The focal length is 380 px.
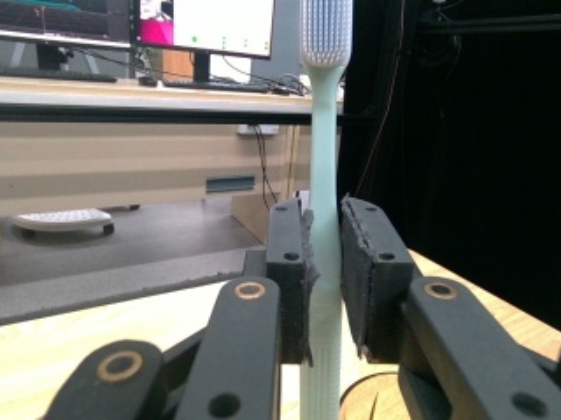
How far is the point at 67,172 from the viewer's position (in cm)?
132.4

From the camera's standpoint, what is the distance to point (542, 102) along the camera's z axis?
1087 mm

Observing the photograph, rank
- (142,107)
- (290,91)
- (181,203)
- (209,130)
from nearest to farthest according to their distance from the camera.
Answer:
1. (142,107)
2. (209,130)
3. (290,91)
4. (181,203)

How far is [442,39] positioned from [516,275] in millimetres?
840

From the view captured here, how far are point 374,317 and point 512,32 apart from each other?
1358 millimetres

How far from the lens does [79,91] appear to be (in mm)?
1126

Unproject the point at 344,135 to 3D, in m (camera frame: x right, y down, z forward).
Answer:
(0.258, -0.300, 1.530)

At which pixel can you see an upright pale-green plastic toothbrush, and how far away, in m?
[321,210], 0.103 m

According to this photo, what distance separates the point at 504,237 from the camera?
1228mm

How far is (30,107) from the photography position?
934 millimetres

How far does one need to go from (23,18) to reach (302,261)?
1838 mm

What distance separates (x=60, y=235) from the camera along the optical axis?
6.293 feet

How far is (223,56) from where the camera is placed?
186.2 centimetres

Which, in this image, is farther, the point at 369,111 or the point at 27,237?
the point at 27,237

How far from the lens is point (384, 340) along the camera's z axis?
81 millimetres

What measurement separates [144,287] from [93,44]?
102.9cm

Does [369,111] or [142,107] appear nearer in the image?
[142,107]

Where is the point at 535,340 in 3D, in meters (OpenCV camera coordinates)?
(0.268, 0.137, 0.394)
